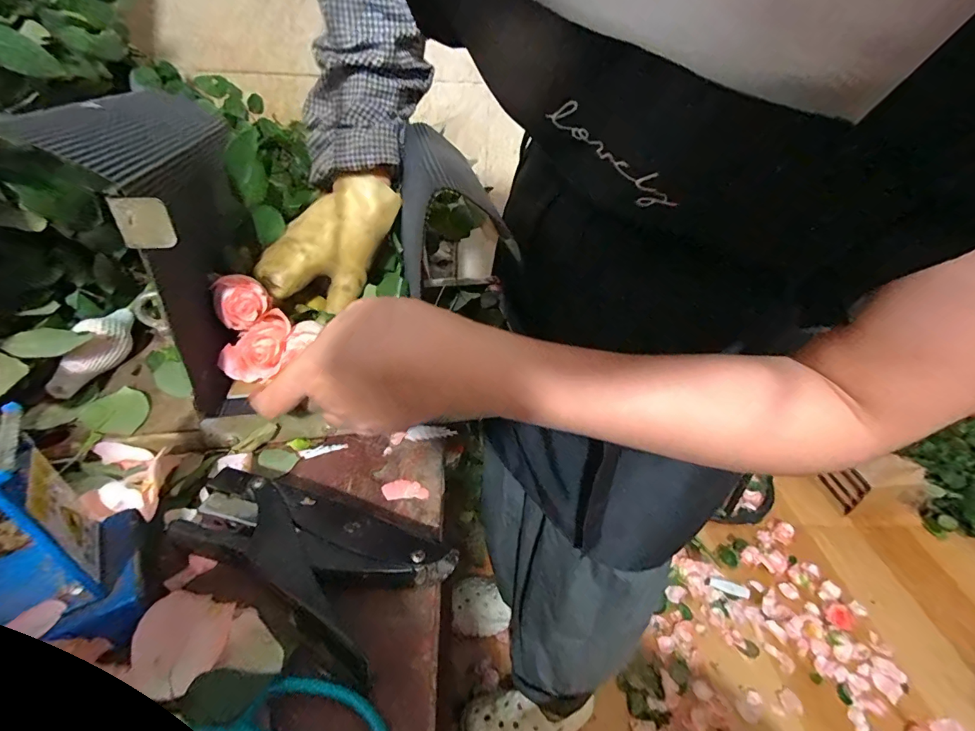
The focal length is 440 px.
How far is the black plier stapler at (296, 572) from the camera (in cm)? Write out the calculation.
Opposite edges: (164, 531), (370, 678)
True span: about 14.4 cm
Span in the image = sqrt((370 - 164)^2 + (678 - 531)^2) = 253 px
Distance = focal length * true span / span in the image = 440 * 14.4 / 253 = 25.0 cm
